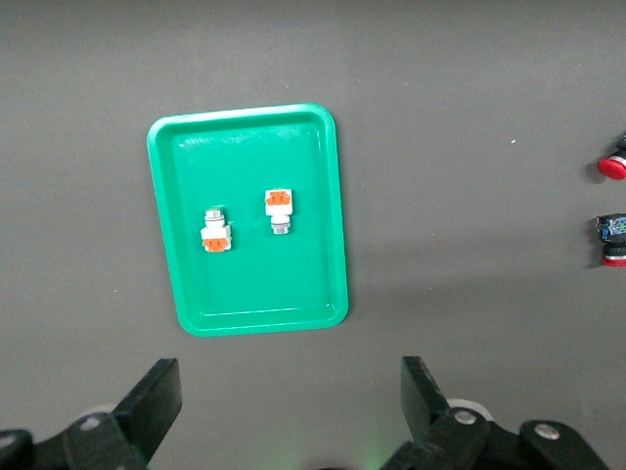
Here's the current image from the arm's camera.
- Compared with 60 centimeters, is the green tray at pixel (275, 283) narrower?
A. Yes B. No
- A. Yes
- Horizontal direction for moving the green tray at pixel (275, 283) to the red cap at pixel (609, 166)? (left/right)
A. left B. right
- B. right
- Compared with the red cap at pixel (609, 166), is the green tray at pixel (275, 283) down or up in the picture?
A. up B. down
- B. down
